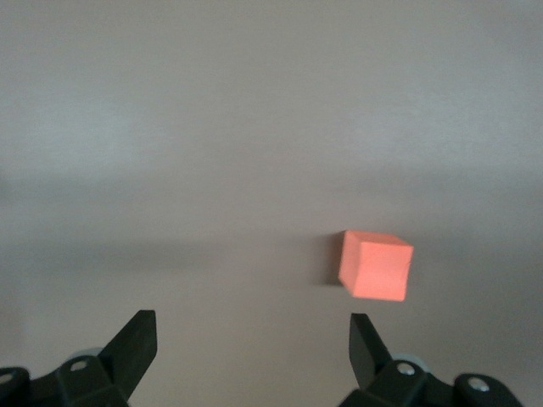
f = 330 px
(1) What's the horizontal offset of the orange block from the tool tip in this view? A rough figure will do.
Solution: Right by 0.12 metres
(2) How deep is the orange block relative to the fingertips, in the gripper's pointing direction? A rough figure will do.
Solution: 0.19 metres
